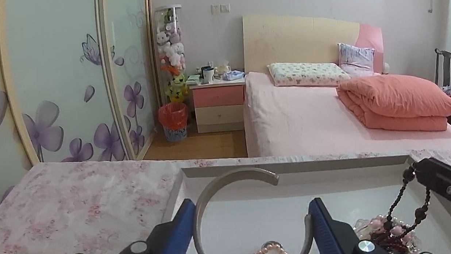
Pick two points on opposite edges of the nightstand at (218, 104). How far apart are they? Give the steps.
True span ≈ 46.4 cm
Opposite edges: (217, 79), (221, 131)
Apparent span = √((221 − 217)² + (131 − 79)²) = 52 px
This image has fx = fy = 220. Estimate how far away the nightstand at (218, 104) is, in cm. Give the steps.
Depth = focal length × true span ÷ apparent span = 220 × 46.4 ÷ 52 = 196.3 cm
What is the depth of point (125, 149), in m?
1.459
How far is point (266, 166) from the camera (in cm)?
27.6
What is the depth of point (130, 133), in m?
1.509
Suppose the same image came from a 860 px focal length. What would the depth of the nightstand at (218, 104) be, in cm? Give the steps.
Depth = focal length × true span ÷ apparent span = 860 × 46.4 ÷ 52 = 767.4 cm
